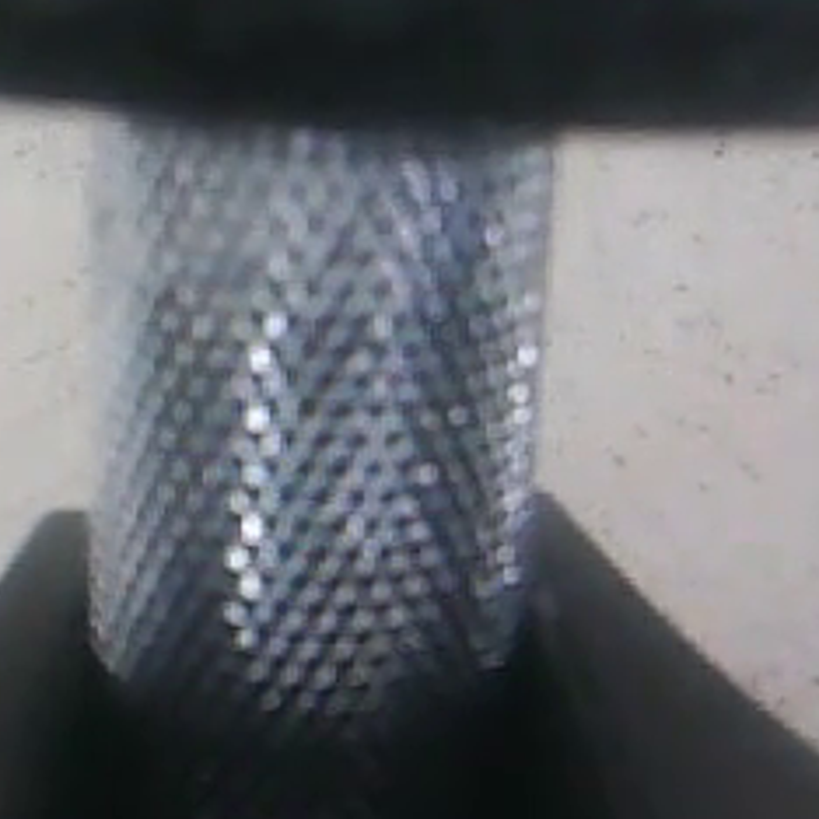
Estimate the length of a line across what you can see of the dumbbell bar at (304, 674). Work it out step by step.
Real size ≈ 2.4 cm
Edges: (102, 669), (498, 679)
Apparent size = √((498 − 102)² + (679 − 669)²) = 396 px
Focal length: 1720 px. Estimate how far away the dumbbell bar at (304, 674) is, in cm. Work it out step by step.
Depth = focal length × real size ÷ apparent size = 1720 × 2.4 ÷ 396 = 10.4 cm
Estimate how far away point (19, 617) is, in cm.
11.0
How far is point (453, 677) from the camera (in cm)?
10.3
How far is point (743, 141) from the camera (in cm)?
20.3
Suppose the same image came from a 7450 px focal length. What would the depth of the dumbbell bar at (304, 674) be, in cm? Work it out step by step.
Depth = focal length × real size ÷ apparent size = 7450 × 2.4 ÷ 396 = 45.2 cm
